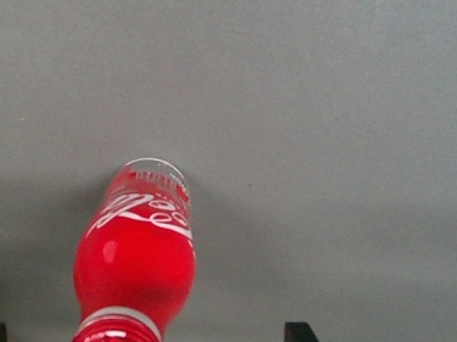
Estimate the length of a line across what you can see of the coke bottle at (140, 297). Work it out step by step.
Actual size ≈ 4.4 cm
Opposite edges: (73, 277), (180, 310)
Size in pixels = sqrt((180 - 73)^2 + (310 - 277)^2) = 112 px
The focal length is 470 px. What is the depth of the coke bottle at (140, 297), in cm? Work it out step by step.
Distance = focal length * actual size / size in pixels = 470 * 4.4 / 112 = 18.5 cm
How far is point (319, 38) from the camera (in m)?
0.285
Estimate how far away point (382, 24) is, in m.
0.284
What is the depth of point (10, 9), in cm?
28.0
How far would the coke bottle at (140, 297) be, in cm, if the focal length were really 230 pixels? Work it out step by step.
Distance = focal length * actual size / size in pixels = 230 * 4.4 / 112 = 9.0 cm
